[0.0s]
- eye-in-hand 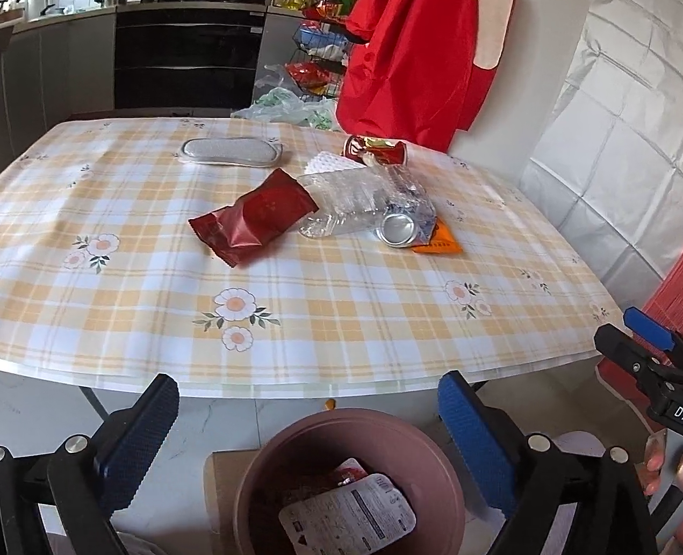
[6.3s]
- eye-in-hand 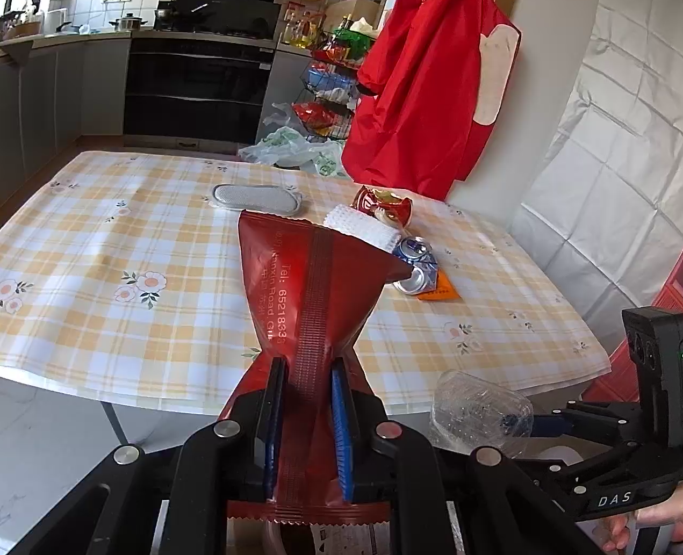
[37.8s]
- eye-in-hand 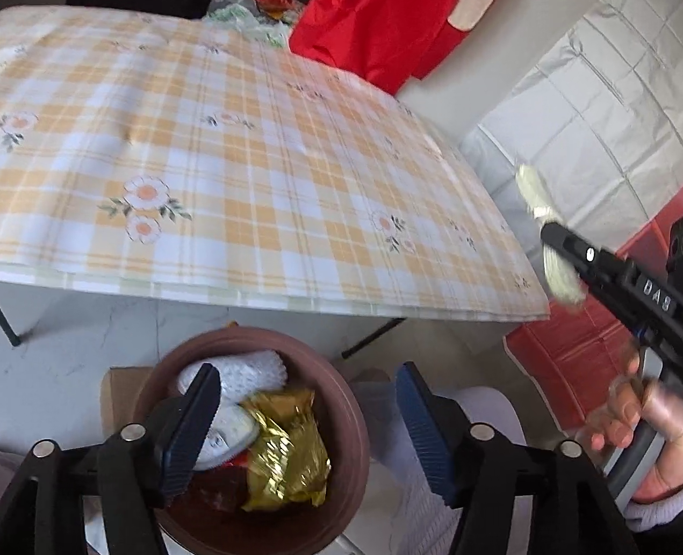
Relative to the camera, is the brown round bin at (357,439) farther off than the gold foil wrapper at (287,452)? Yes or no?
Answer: Yes
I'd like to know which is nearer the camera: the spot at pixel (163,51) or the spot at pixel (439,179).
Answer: The spot at pixel (163,51)
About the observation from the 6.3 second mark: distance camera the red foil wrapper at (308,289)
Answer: 4.9 inches
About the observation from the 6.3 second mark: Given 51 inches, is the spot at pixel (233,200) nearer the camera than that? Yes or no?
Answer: Yes
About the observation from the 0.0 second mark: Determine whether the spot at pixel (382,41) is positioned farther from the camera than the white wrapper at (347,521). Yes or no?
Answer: Yes
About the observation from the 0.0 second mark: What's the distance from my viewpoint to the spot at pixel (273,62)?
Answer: 63.7 inches
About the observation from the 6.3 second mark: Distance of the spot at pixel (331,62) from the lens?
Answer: 49.8 inches
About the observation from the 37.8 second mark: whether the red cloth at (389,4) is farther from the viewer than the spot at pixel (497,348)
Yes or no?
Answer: No
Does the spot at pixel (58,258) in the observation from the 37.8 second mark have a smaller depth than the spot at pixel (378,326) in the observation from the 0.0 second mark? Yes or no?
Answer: Yes
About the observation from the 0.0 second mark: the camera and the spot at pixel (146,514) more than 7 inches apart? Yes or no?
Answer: Yes
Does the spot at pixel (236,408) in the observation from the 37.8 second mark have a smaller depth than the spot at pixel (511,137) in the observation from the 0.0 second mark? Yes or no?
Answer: Yes
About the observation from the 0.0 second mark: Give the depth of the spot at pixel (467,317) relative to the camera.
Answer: 14.5 inches
